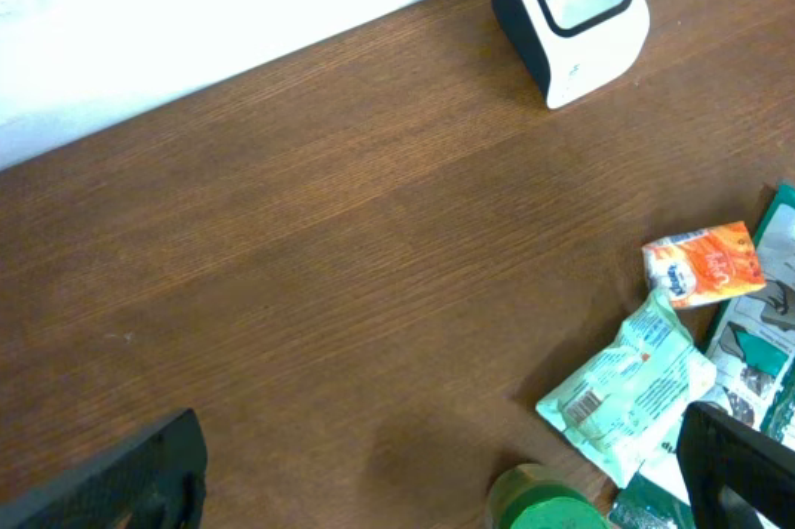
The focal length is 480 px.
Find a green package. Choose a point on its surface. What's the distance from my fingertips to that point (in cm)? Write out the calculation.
Where the fingertips would meet: pixel (440, 434), depth ≈ 9.5 cm
Green package: pixel (616, 405), depth ≈ 34.0 cm
Forward = object depth - fingertip depth = 34.0 - 9.5 = 24.5 cm
Right of the fingertips ≈ 12.2 cm
Down from the fingertips ≈ 6.6 cm
Total distance = √(forward² + right² + down²) = √(24.5² + 12.2² + 6.6²) = 28.2 cm
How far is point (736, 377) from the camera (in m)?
0.35
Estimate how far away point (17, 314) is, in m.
0.37
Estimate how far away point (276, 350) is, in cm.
36.9
